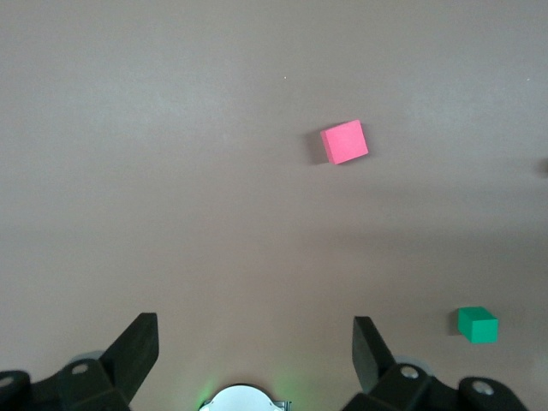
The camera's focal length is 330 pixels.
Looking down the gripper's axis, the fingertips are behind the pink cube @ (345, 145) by 40.6 cm.
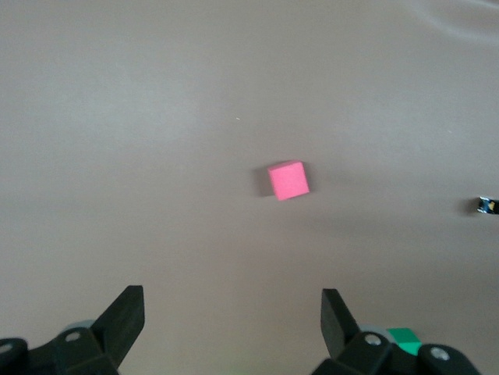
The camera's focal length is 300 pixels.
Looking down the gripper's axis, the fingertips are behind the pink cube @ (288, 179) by 40.4 cm.
